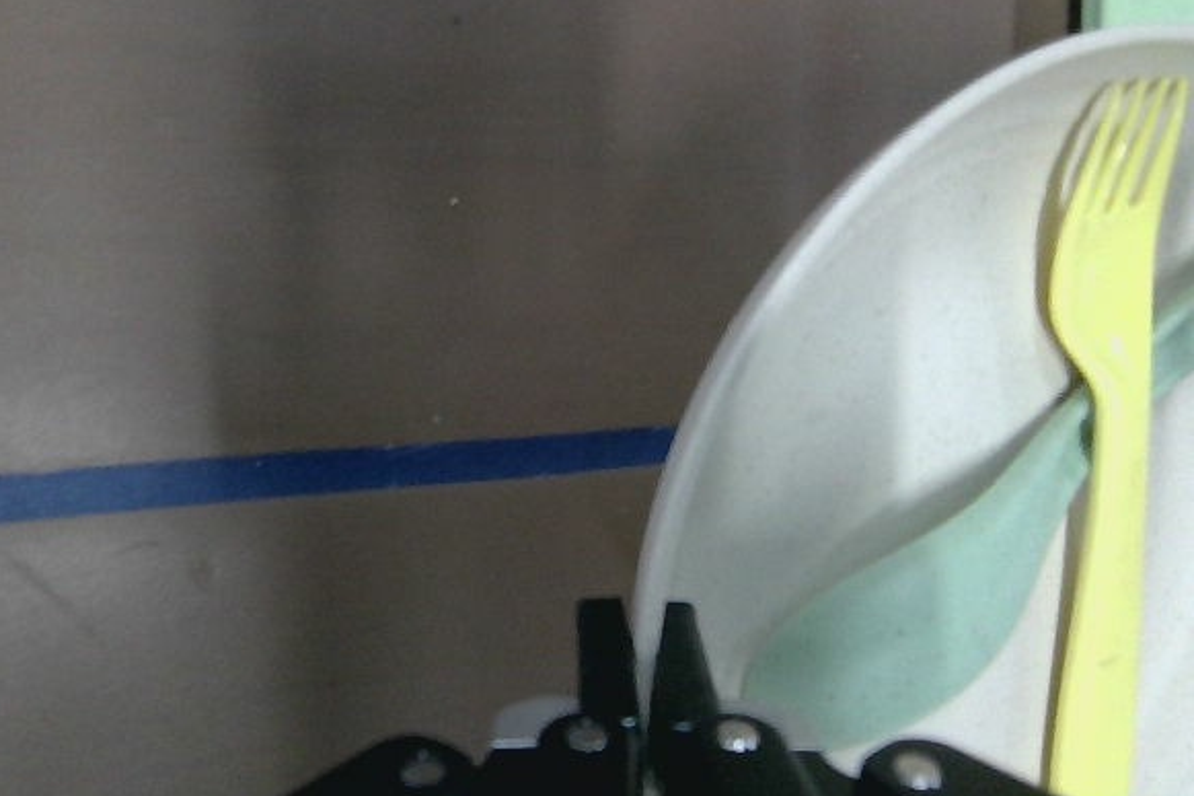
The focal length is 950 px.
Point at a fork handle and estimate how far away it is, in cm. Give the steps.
Location: (1092, 753)
Edge pixels: (1073, 590), (1141, 594)
Size in the image = √((1141 − 1073)² + (594 − 590)²) = 68 px
Real size ≈ 1.4 cm
Depth = focal length × real size / size in the image = 950 × 1.4 / 68 = 19.6 cm
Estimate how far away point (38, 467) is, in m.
0.20
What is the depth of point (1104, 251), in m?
0.19
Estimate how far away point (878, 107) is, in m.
0.27
